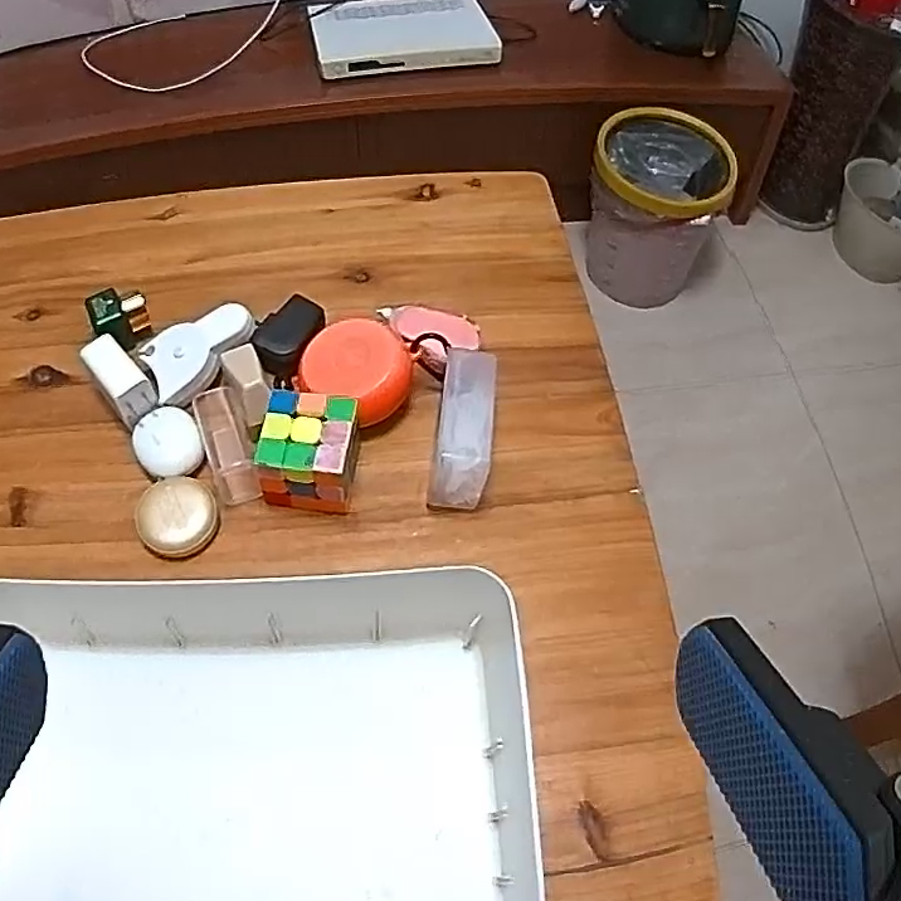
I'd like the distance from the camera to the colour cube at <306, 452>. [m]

Roughly 0.443 m.

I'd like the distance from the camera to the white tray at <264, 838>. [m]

Roughly 0.368 m.

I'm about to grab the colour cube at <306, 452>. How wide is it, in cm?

Just about 5.8 cm.

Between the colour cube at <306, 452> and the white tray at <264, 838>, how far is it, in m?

Roughly 0.219 m in a straight line.

